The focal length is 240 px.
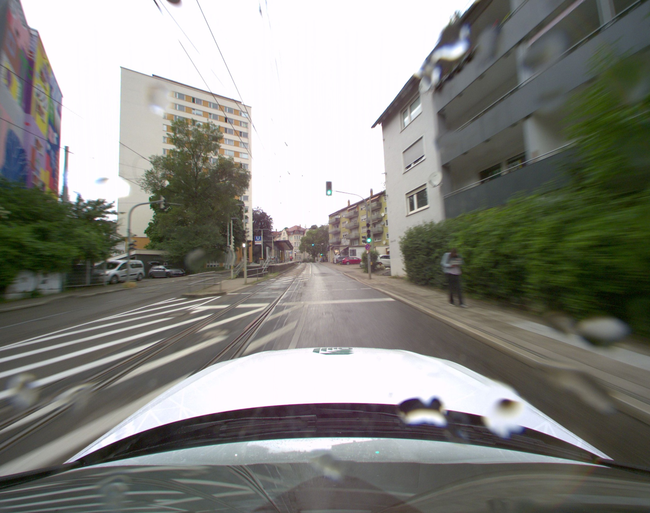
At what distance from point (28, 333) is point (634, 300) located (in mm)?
12296

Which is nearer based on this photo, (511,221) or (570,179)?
(511,221)

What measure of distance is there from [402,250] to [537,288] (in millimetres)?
7831

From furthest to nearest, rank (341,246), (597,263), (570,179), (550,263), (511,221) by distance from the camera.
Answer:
(341,246) > (570,179) > (511,221) > (550,263) > (597,263)

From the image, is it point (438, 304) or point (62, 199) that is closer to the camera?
point (438, 304)

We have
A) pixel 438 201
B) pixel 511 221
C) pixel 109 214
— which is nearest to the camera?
pixel 511 221

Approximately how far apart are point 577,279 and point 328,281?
11.5 meters

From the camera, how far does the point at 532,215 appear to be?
5509mm

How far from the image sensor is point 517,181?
8.70m

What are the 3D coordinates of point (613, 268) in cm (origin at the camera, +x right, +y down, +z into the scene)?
(466, 22, 399)

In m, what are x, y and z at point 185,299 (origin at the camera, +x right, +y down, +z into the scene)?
(-5.84, 1.77, 9.87)

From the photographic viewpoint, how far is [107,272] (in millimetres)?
17267

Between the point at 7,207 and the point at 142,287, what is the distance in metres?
7.07

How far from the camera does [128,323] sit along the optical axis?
20.9 ft

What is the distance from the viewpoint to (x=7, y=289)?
1124cm

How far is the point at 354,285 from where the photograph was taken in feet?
42.2

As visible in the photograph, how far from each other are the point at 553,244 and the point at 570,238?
390 millimetres

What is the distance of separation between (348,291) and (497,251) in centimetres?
583

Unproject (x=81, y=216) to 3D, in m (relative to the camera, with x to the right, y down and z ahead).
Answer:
(-17.20, -2.61, 16.86)

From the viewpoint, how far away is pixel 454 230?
27.3 feet

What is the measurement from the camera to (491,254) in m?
6.51

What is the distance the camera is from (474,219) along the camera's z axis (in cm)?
743

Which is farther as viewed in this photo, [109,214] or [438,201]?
[109,214]
